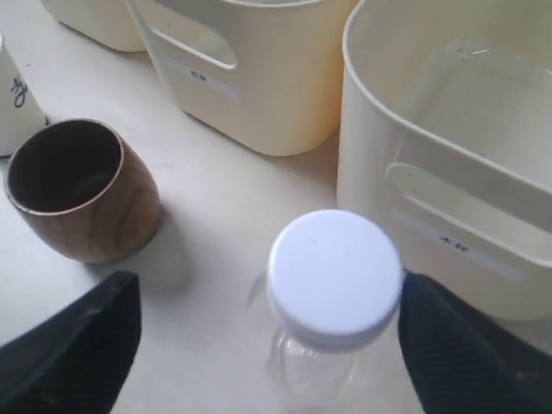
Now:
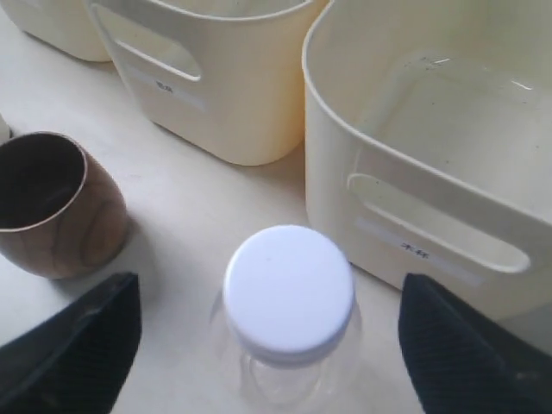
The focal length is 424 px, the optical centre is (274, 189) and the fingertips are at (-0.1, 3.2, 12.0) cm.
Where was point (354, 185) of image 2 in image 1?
[392, 175]
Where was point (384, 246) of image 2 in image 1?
[421, 238]
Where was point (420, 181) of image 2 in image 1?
[466, 170]
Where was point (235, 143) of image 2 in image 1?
[266, 133]
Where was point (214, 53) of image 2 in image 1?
[251, 41]
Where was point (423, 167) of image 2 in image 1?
[470, 155]
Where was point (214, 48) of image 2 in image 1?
[251, 35]
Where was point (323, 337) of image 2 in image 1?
[369, 322]
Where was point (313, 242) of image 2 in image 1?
[356, 228]
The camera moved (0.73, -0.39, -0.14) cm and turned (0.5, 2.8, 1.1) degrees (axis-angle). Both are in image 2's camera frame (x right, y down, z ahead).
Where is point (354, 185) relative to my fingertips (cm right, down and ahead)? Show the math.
In image 1: (392, 175)
Lens distortion: small
Corrected for the turn = (392, 175) rotated by (-0.5, -2.8, -1.1) degrees = (370, 177)
Parallax in x = 370 - 354 = 16 px
Pixels from centre = 370 - 274 = 96 px
Depth = (focal length * move right - pixels from centre * move ahead) / parallax = (424 * 0.73 - 96 * (-0.14)) / 16 = (309.52 - (-13.44)) / 16 = 322.96 / 16 = 20.2 cm
Right of the camera = (x - centre x) * depth / focal length = (354 - 274) * 20.2 / 424 = 3.8 cm
Down from the camera = (y - centre y) * depth / focal length = (185 - 189) * 20.2 / 424 = -0.2 cm
From the fingertips = (right, down, depth) - fingertips = (3.8, -0.2, 20.2) - (-0.1, 3.2, 12.0) = (3.9, -3.4, 8.2) cm
Between the fingers? no
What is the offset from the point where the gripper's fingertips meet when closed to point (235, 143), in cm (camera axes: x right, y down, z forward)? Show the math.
In image 1: (266, 133)
Lens distortion: small
Corrected for the turn = (266, 133) rotated by (-0.5, -2.8, -1.1) degrees = (244, 137)
Parallax in x = 244 - 235 = 9 px, too small to triangulate
Estimated depth ≈ 30.1 cm
Right of the camera = (x - centre x) * depth / focal length = (235 - 274) * 30.1 / 424 = -2.8 cm
Down from the camera = (y - centre y) * depth / focal length = (143 - 189) * 30.1 / 424 = -3.3 cm
From the fingertips = (right, down, depth) - fingertips = (-2.8, -3.3, 30.1) - (-0.1, 3.2, 12.0) = (-2.7, -6.5, 18.1) cm
Between the fingers? no
